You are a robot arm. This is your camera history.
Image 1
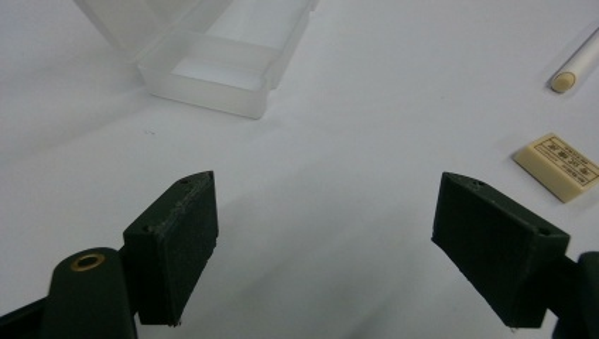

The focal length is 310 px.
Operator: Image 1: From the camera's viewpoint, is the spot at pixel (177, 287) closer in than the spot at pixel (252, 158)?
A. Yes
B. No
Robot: A
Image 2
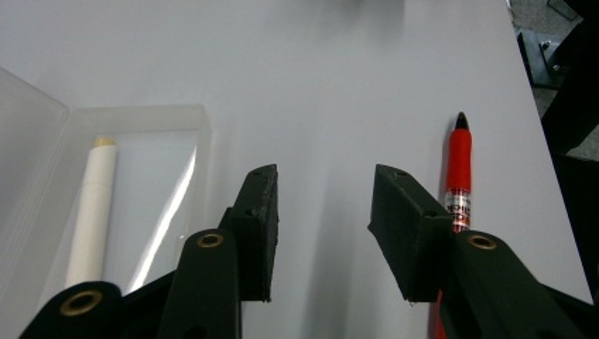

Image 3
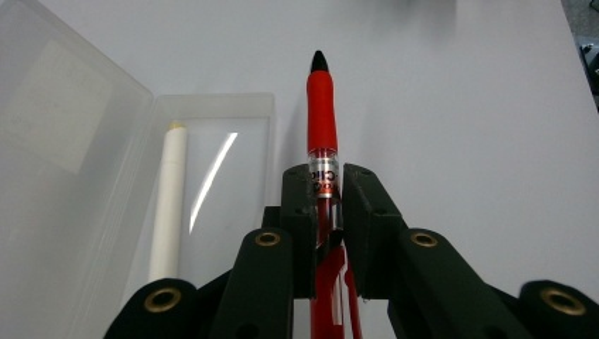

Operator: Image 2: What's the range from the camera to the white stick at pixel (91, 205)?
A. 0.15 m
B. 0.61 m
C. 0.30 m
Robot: A
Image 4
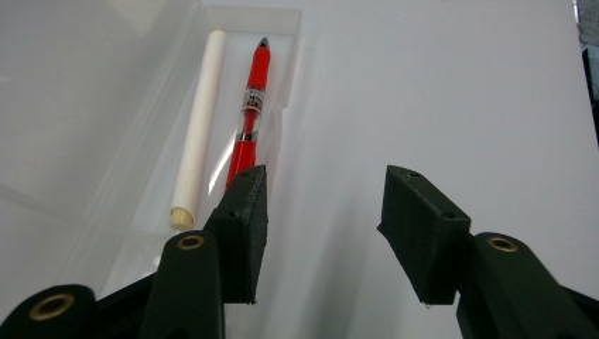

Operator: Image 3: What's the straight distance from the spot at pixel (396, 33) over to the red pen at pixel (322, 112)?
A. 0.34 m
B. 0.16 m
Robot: B
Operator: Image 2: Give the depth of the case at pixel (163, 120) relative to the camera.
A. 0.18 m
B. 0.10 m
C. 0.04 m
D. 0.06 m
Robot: A
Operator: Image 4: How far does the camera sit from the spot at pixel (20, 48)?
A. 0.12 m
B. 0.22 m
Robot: B
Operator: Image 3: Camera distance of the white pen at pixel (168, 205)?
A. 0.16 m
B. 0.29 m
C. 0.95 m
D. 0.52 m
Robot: A
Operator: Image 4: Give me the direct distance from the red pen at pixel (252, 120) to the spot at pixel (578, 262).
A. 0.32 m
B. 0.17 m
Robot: B
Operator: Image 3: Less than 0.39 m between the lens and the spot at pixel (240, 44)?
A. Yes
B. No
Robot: A
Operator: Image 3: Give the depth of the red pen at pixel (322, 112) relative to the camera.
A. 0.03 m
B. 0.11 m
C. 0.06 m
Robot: B
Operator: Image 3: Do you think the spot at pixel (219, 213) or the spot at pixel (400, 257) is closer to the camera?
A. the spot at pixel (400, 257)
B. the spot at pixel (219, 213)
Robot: A
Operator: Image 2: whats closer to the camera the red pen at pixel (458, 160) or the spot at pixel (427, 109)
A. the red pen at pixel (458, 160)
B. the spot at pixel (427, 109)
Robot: A
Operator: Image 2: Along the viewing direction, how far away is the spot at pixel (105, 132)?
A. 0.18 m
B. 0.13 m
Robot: A
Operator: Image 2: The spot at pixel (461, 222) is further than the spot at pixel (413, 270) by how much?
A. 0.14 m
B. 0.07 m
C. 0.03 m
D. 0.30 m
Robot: B
